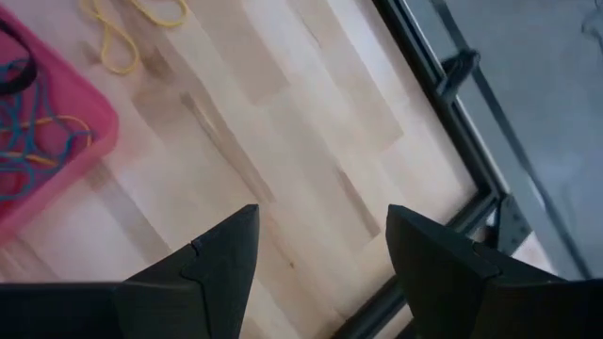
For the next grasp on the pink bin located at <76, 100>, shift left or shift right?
Left
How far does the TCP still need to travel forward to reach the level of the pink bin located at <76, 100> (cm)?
15.0 cm
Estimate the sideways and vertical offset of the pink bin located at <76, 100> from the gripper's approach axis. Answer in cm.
Left by 18.9 cm, up by 2.2 cm
